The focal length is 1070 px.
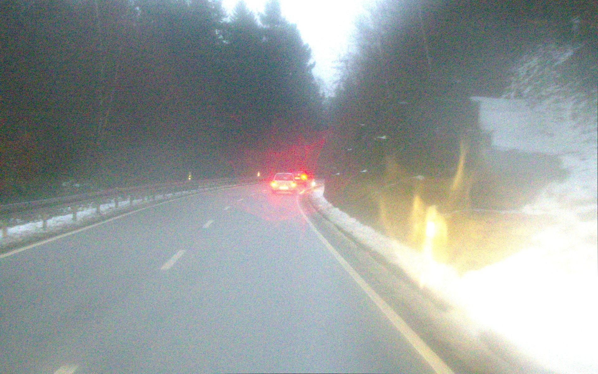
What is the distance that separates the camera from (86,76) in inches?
1926

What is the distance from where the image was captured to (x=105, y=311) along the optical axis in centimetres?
1157

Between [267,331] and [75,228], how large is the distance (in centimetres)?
1637

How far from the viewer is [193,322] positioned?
35.8 feet

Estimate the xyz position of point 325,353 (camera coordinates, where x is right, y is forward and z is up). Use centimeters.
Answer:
(25, 936, -148)

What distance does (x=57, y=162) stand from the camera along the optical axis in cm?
4467

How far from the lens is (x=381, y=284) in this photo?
1506 cm

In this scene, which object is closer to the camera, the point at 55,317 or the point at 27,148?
the point at 55,317

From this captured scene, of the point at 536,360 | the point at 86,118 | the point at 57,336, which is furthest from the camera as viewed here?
the point at 86,118

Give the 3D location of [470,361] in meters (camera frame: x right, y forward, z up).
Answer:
(1.45, 8.92, -1.48)

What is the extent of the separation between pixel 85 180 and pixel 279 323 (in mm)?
41111

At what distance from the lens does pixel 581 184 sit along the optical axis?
46.4 ft

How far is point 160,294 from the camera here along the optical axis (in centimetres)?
1344

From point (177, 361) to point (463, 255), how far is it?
6721 mm

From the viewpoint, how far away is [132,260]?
1809cm

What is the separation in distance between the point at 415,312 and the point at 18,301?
15.0 feet

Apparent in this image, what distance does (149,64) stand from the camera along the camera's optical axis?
57.9 m

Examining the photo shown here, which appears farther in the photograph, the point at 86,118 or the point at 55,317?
the point at 86,118

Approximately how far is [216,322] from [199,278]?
4.12 m

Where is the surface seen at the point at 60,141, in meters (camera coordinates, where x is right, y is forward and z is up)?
(-10.14, 45.76, 1.76)

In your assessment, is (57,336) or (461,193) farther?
(461,193)

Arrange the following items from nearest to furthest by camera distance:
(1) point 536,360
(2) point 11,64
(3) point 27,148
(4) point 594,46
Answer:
(1) point 536,360 → (4) point 594,46 → (2) point 11,64 → (3) point 27,148

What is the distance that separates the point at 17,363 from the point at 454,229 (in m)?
7.83
